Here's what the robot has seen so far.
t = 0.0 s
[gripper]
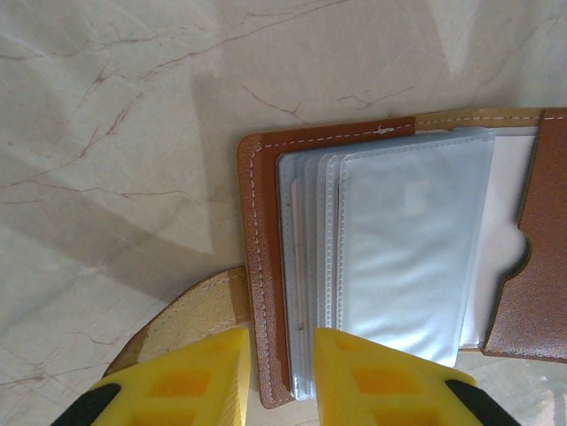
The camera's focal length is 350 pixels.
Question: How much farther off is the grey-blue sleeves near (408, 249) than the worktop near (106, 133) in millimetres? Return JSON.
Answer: {"estimate_mm": 23}

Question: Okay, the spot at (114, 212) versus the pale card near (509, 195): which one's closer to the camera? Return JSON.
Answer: {"estimate": "spot at (114, 212)"}

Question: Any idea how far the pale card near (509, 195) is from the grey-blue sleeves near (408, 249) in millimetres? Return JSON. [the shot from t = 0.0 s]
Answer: {"estimate_mm": 46}

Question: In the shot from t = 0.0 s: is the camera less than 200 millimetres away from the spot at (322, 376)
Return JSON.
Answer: {"estimate": true}

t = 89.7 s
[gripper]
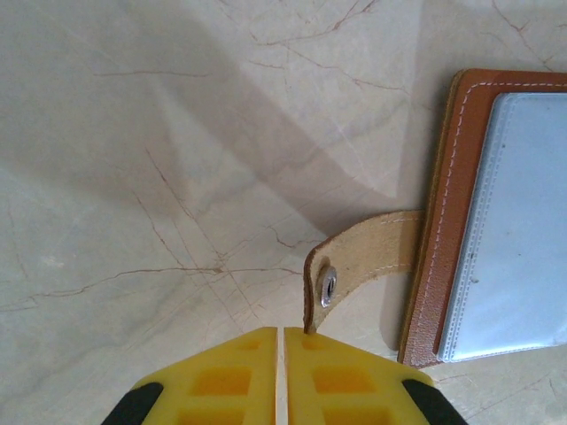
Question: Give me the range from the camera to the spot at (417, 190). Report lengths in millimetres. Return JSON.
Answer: {"estimate_mm": 108}

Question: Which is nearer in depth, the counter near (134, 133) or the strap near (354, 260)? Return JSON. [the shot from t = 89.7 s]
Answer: {"estimate": "counter"}

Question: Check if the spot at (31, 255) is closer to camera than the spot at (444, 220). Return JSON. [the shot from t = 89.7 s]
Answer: {"estimate": true}

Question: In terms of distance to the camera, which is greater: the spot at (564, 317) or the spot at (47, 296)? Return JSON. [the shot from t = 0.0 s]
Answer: {"estimate": "spot at (564, 317)"}

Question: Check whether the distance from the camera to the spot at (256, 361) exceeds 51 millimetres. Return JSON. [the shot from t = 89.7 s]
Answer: {"estimate": true}

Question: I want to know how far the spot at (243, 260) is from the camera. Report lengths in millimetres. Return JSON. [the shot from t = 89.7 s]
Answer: {"estimate_mm": 100}

